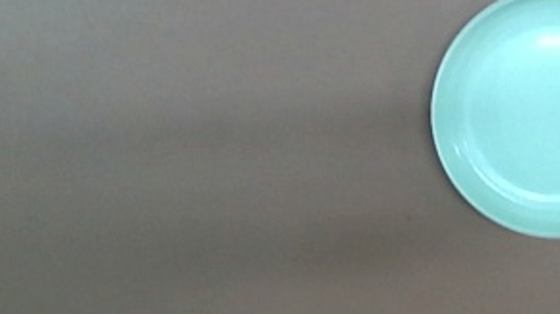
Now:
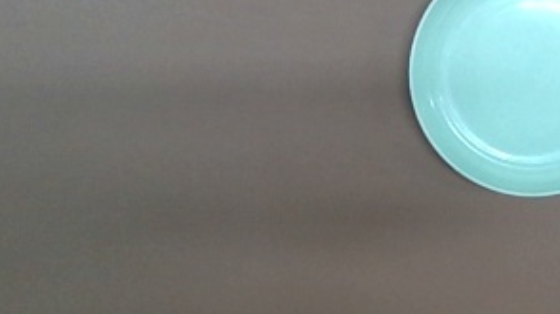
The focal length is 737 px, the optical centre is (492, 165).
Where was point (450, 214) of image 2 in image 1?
[480, 258]
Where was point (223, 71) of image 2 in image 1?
[245, 126]
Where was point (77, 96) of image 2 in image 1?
[101, 159]
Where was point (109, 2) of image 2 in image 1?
[129, 65]
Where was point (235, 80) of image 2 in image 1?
[257, 135]
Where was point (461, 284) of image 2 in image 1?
out of view
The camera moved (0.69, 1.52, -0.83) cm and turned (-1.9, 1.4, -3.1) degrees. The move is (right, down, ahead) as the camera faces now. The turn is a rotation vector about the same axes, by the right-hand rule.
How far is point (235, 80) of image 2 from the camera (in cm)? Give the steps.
Match in image 1: (257, 135)
Lens distortion: small
Corrected for the turn = (257, 135) rotated by (1.9, -1.4, 3.1) degrees = (239, 97)
Parallax in y = 97 − 80 = 17 px
Pixels from centre = 97 − 165 = -68 px
Depth = (focal length × move down − pixels from centre × move ahead) / parallax = (737 × 1.52 − (-68) × (-0.83)) / 17 = (1120.24 − 56.44) / 17 = 1063.8 / 17 = 62.6 cm
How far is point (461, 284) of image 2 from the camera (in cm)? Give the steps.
Match in image 1: out of view, so can't triangulate
Depth by eye ≈ 65.2 cm
